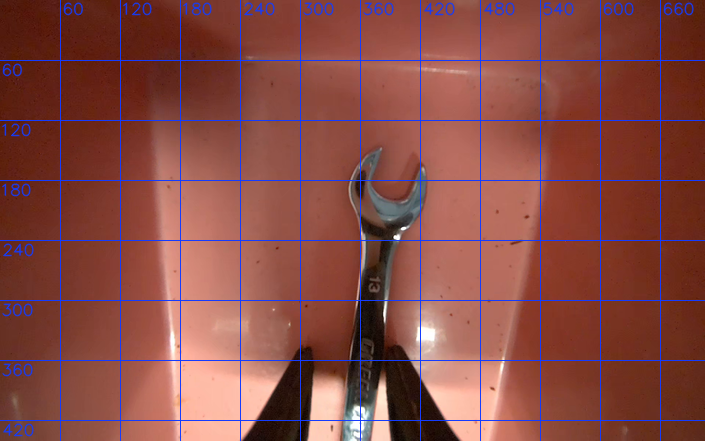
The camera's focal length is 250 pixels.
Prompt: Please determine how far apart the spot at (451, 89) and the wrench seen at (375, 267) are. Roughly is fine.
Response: About 0.06 m

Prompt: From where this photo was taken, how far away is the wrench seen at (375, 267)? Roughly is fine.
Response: About 0.09 m

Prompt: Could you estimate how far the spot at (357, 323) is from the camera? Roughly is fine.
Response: About 0.09 m

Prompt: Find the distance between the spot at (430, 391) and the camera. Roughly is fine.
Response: About 0.10 m

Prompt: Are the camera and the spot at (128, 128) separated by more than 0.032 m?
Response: Yes

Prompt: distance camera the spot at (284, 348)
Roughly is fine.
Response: About 0.10 m

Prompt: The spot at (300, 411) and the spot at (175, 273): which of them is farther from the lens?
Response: The spot at (175, 273)

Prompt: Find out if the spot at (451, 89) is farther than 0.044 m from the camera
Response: Yes

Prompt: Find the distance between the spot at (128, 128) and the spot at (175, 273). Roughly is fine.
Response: About 0.05 m

